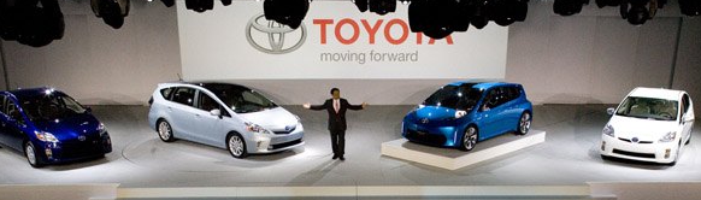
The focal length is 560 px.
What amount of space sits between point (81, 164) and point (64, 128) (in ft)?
1.99

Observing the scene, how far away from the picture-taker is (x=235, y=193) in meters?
7.54

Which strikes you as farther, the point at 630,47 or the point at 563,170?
the point at 630,47

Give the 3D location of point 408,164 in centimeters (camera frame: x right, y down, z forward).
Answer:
(90, 100, 867)

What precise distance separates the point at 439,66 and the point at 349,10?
2.46 metres

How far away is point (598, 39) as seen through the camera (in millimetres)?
13292

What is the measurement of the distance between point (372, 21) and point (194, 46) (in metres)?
4.08

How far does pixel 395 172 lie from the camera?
27.1ft

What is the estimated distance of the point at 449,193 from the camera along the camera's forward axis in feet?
25.3

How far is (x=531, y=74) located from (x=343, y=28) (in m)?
4.68

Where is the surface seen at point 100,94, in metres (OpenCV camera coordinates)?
(-5.91, -0.13, 13.14)

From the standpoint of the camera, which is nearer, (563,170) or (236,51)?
(563,170)

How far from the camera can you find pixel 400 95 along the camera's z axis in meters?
13.3

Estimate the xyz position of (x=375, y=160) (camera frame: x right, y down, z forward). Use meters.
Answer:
(0.39, 0.96, 8.84)

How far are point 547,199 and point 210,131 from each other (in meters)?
5.27

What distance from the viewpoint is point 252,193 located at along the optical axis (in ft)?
24.7

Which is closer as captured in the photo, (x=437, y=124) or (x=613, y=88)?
(x=437, y=124)

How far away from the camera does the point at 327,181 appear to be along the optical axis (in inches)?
309

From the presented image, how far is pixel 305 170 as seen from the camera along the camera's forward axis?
8.32m

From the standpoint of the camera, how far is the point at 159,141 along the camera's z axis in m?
9.86

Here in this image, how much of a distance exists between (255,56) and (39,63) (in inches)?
199
